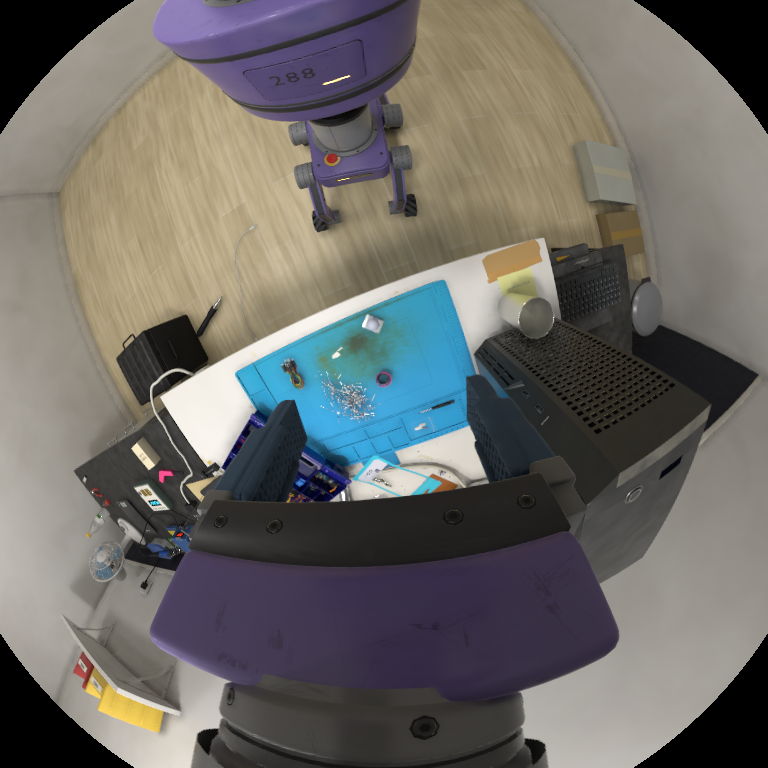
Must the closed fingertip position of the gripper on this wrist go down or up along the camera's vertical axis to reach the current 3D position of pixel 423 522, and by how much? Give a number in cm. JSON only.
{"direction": "down", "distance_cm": 1.6}

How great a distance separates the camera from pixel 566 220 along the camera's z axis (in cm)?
97.0

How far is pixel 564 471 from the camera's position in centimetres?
6.8

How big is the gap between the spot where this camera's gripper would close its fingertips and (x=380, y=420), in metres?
0.404

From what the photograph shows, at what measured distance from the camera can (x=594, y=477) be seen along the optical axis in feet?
0.560

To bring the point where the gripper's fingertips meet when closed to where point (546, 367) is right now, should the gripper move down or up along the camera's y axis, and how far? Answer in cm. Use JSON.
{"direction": "up", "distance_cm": 3.7}

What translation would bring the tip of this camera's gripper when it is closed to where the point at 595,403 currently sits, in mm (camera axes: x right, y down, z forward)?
(217, 5, 71)

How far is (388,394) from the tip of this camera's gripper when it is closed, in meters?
0.376

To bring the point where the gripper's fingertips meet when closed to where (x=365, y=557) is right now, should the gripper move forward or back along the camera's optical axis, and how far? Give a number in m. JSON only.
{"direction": "back", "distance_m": 0.104}

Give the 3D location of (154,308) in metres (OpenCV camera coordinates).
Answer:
(-1.325, -0.436, 1.164)

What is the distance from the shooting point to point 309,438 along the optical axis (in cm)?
57.6

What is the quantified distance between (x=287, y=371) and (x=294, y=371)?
1.4 centimetres

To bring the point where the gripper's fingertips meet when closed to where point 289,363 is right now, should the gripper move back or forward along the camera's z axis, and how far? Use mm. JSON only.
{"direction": "forward", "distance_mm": 337}

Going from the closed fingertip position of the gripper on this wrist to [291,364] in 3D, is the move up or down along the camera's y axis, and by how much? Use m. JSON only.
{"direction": "up", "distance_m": 0.051}

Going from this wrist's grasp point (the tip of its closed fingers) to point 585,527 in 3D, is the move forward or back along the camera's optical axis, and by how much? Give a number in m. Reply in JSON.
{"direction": "forward", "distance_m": 0.026}

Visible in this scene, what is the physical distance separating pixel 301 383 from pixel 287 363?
0.047m

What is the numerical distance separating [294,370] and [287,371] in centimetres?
1.5

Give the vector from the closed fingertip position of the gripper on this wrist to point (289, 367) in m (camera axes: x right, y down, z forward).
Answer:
(-0.174, -0.045, 0.338)

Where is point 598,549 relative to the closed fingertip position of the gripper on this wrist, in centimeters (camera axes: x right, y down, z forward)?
(24.3, 17.2, 5.1)

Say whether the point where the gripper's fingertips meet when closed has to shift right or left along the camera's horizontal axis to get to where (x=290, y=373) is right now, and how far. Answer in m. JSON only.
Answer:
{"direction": "left", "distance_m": 0.174}
